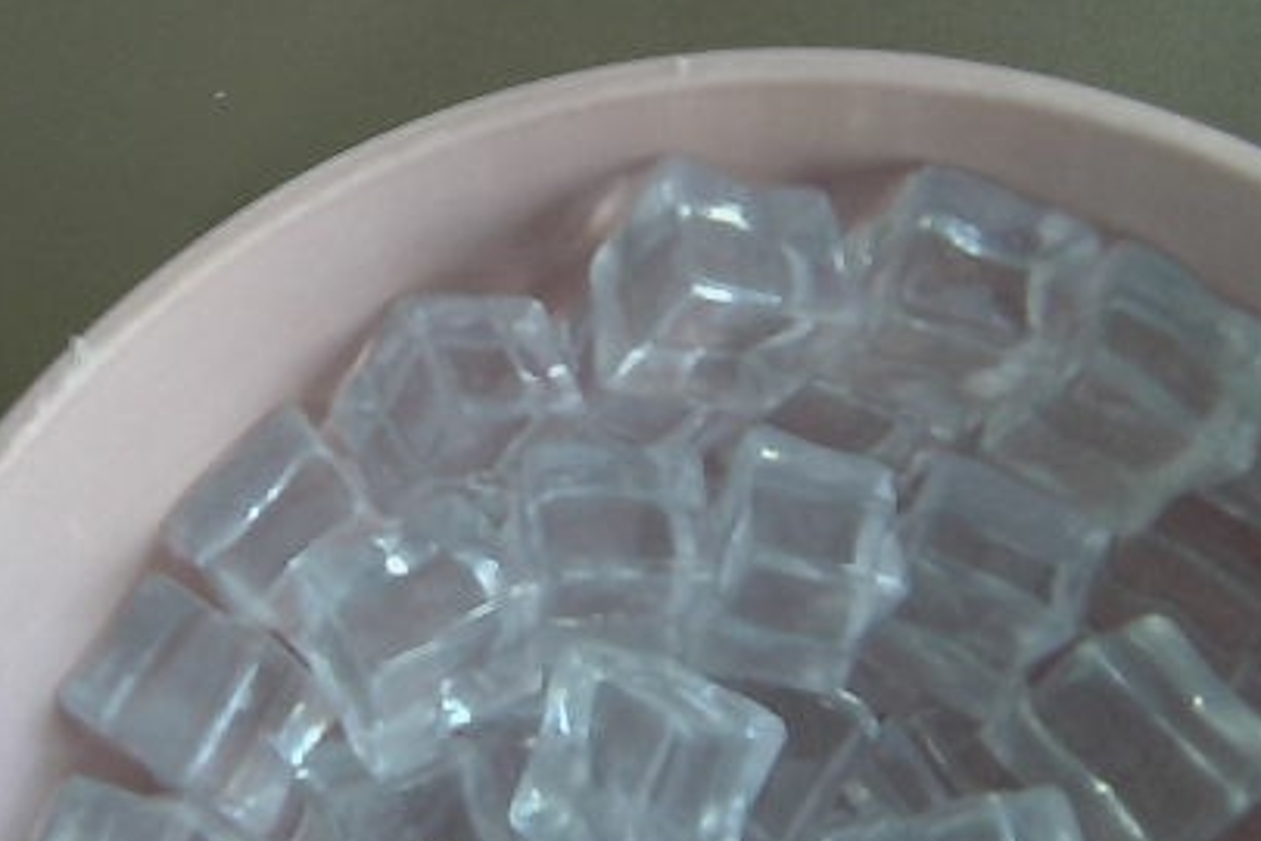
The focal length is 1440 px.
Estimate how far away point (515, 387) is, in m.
0.174
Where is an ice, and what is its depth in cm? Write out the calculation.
Location: (652, 761)
Edges: (532, 751), (742, 822)
Apparent size = √((742 − 532)² + (822 − 751)²) = 222 px
Actual size ≈ 2.6 cm
Depth = focal length × actual size / apparent size = 1440 × 2.6 / 222 = 16.9 cm
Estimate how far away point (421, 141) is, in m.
0.148
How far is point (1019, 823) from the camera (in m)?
0.168
